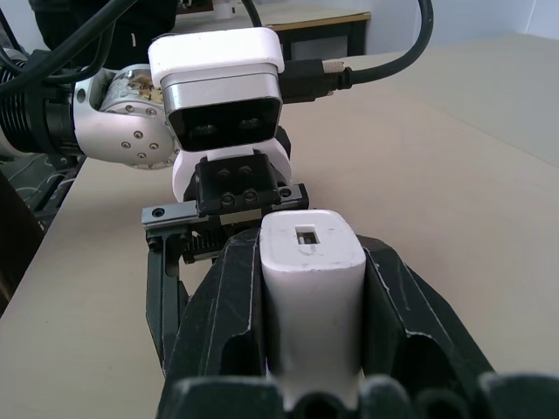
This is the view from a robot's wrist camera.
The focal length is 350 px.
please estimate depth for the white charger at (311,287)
6.8 cm.
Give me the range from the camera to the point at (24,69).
It's about 20.4 cm away.
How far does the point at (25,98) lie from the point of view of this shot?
About 20.7 cm.
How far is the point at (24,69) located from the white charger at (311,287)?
Roughly 22.9 cm in a straight line.
